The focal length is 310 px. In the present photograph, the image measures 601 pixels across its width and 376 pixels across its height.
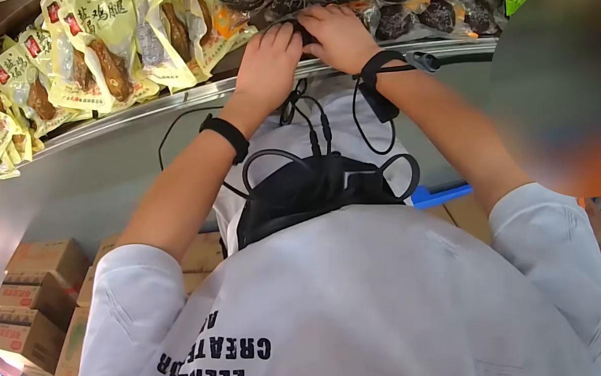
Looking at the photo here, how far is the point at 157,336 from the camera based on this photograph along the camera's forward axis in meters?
0.210

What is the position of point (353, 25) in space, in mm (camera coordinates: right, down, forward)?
(84, -234, 409)

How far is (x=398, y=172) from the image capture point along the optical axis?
1.730ft

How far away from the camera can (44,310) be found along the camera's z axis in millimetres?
1128

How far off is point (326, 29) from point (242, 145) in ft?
0.688

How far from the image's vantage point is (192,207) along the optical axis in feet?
1.036

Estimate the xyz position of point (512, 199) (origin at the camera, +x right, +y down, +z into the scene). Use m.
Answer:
(0.187, 0.010, 0.229)

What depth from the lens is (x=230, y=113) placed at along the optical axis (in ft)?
1.292

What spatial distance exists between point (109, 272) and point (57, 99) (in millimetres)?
354

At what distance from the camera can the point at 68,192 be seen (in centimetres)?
155.4

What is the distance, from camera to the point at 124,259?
0.829 ft

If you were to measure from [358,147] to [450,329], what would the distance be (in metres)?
0.378

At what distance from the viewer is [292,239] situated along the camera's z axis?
0.275 m

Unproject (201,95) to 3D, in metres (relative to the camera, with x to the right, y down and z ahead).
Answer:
(-0.168, -0.162, 0.506)

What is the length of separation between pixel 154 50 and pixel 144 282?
329 mm

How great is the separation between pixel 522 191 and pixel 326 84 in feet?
1.846

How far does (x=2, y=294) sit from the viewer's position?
3.880ft
